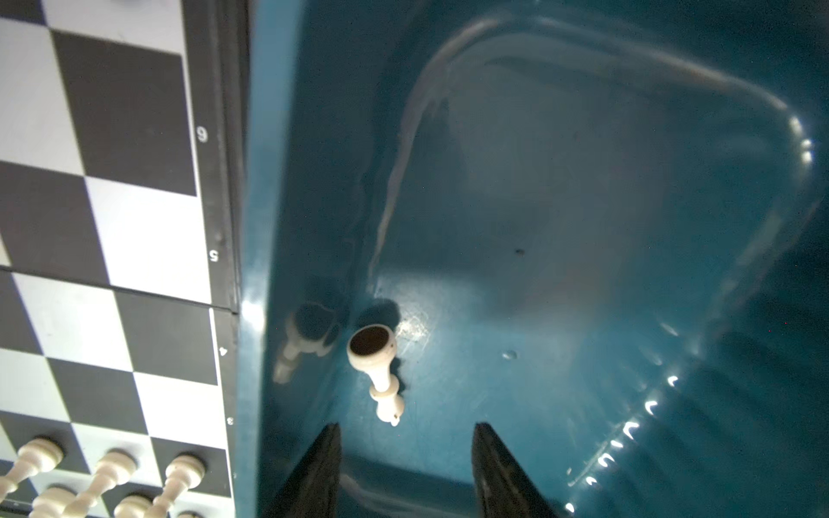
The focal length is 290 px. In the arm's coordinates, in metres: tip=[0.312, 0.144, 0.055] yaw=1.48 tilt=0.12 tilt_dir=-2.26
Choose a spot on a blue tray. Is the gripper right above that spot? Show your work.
Blue tray: at (583, 225)
Spot straight below the gripper: (411, 358)
Offset right in the image ~ 0.062 m
Offset up in the image ~ 0.058 m
Image right, in the arm's axes = (cos(yaw), sin(yaw)) = (cos(1.48), sin(1.48)) = (0.091, 0.996)
Image up, in the arm's axes = (-sin(yaw), cos(yaw)) = (-0.996, 0.091)
Move = offset right * image right + offset up * image up = 0.062 * (0.091, 0.996) + 0.058 * (-0.996, 0.091) = (-0.052, 0.067) m
New position = tip + move = (0.312, 0.144) + (-0.052, 0.067) = (0.260, 0.211) m
Distance to move = sqrt((-0.052)**2 + 0.067**2) = 0.085 m
Lined up (within 0.02 m)? 0.085 >= 0.02, so no
